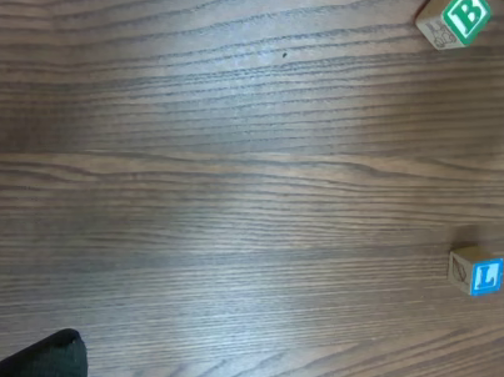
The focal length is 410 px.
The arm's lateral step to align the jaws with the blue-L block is 16.2 cm right.
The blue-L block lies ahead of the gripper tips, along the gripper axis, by 20.6 cm.
